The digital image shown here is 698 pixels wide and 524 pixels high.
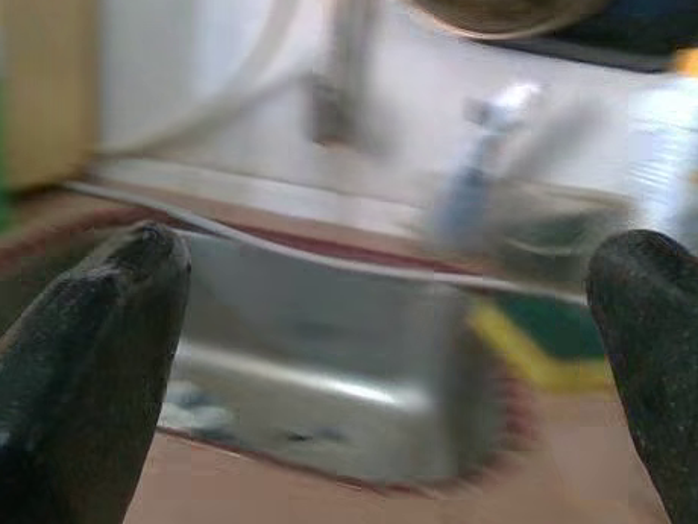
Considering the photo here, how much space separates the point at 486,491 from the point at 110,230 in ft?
1.490

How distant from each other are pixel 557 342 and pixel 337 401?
0.273m

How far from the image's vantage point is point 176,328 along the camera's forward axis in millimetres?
97

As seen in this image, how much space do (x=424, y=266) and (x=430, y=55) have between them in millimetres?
214

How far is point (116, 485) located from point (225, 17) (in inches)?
25.60

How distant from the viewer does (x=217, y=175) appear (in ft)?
2.302

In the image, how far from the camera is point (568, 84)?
1.934ft

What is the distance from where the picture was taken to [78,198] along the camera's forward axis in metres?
0.645

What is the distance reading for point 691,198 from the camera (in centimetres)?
50.7

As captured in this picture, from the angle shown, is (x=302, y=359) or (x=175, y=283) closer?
(x=175, y=283)

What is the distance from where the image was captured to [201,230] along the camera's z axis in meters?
0.629

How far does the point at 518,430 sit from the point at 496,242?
22.7 cm

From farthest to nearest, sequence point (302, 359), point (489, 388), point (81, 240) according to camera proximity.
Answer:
1. point (302, 359)
2. point (81, 240)
3. point (489, 388)

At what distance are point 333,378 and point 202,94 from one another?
13.57 inches

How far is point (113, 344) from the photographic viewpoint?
0.070 m

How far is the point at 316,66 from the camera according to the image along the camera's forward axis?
63.7 cm

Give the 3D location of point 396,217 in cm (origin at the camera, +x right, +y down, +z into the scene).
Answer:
(5.1, -4.9, 66.7)

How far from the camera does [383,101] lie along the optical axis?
633 millimetres

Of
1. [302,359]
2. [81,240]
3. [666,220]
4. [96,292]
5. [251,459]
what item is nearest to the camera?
[96,292]

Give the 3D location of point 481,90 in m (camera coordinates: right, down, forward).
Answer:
(0.133, -0.173, 0.608)

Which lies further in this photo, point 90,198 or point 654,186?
point 90,198

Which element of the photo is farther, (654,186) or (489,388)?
(654,186)

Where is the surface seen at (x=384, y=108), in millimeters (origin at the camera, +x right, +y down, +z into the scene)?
(37, -162, 636)
